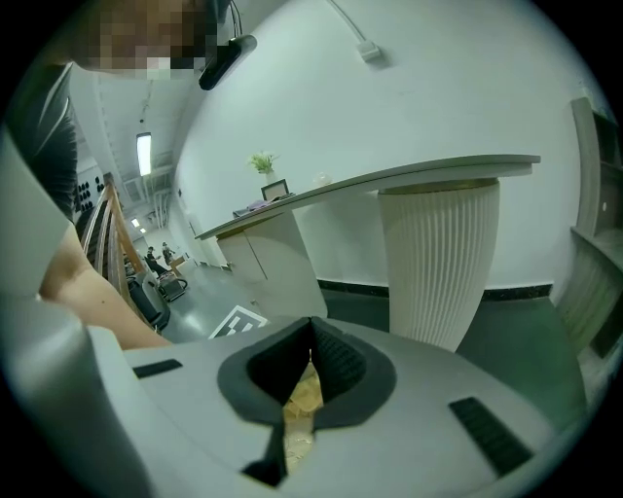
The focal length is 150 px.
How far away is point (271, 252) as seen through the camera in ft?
1.90

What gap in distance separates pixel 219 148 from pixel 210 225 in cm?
123.3

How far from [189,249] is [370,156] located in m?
5.38

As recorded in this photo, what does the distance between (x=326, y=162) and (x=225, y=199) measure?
48.25 inches

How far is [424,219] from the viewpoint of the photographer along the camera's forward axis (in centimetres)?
20.8

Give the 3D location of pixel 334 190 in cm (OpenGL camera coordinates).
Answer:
(3.8, 9.2, -22.5)

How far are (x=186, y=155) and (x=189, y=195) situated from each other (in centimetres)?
73.7

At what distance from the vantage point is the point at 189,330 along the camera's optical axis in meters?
1.14

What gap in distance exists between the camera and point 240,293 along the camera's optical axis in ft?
5.12

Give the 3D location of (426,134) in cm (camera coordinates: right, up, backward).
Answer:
(47.6, 46.1, -41.6)

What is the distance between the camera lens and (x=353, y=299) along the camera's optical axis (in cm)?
97.0

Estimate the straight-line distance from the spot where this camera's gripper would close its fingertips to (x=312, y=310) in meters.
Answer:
0.71

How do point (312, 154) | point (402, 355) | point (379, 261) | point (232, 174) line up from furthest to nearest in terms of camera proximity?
point (232, 174) → point (379, 261) → point (312, 154) → point (402, 355)

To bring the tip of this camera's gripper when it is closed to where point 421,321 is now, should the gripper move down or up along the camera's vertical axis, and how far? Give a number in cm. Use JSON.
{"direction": "down", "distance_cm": 13.9}

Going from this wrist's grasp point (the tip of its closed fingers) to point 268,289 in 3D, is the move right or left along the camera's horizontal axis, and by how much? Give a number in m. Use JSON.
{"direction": "left", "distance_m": 0.179}

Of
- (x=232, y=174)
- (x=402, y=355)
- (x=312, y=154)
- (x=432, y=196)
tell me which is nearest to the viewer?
(x=402, y=355)

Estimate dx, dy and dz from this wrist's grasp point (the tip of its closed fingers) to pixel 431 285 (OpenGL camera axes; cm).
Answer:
(25.7, -2.7, -14.1)

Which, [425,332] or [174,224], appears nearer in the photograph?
[425,332]

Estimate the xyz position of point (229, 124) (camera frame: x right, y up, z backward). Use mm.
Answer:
(-679, 1020, -918)

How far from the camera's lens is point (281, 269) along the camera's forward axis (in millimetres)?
616

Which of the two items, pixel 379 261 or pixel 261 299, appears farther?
pixel 379 261

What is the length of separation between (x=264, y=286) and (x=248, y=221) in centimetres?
33.3

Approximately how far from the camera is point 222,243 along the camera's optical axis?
562mm

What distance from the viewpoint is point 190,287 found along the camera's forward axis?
2220 millimetres

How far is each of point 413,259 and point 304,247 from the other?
0.54 m

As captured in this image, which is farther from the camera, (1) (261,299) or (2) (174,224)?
(2) (174,224)

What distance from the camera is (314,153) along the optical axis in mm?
719
